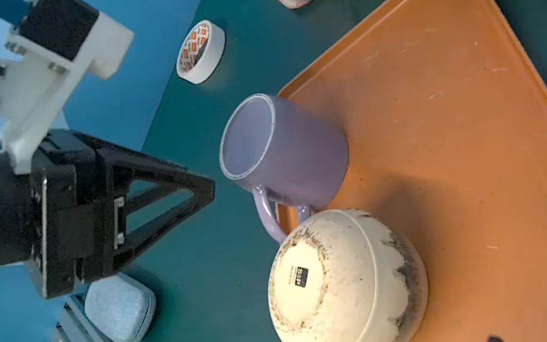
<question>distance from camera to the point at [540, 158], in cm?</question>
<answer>24.0 cm</answer>
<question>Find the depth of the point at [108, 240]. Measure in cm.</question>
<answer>26.2 cm</answer>
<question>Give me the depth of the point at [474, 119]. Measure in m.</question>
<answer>0.285 m</answer>
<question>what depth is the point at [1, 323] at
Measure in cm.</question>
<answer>75.7 cm</answer>
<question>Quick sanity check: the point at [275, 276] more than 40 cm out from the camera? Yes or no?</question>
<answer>no</answer>
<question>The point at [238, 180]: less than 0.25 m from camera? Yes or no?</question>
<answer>no</answer>
